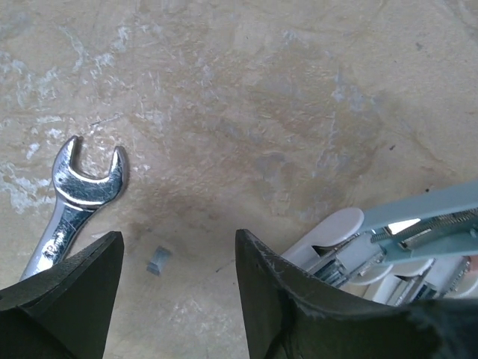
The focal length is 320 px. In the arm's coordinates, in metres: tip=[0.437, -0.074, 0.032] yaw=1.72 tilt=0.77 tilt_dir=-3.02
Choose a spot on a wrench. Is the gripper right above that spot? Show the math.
Wrench: at (84, 192)
Spot straight below the gripper: (179, 229)
Offset right in the picture: about -0.047 m
Offset up in the picture: about 0.019 m
Picture right, in the arm's axes = (cos(yaw), sin(yaw)) = (cos(1.72), sin(1.72)) = (-0.149, 0.989)
Picture up, in the arm's axes = (-sin(yaw), cos(yaw)) = (-0.989, -0.149)
Move = offset right * picture right + offset up * picture up = -0.047 * (-0.149, 0.989) + 0.019 * (-0.989, -0.149) = (-0.012, -0.049) m
Target = tip + move = (0.437, -0.074) + (-0.012, -0.049) = (0.425, -0.123) m
Distance to move = sqrt((-0.012)^2 + (-0.049)^2) = 0.050 m
Lined up (within 0.02 m)? 0.050 >= 0.02, so no
